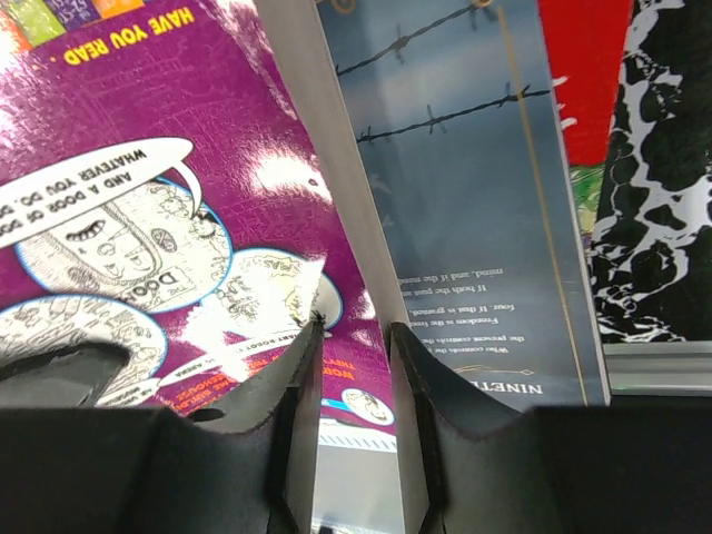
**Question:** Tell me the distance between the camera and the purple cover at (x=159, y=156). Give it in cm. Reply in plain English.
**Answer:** Depth: 10.3 centimeters.

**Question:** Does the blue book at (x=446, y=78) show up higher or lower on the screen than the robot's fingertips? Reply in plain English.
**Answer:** In the picture, the blue book at (x=446, y=78) appears higher than the robot's fingertips.

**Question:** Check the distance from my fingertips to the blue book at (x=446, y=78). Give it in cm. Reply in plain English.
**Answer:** The blue book at (x=446, y=78) is 8.4 centimeters away.

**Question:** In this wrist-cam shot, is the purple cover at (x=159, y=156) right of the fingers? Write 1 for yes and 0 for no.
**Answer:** 0

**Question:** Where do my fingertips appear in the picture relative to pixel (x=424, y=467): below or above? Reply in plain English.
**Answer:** In the picture, the fingertips are above pixel (x=424, y=467).

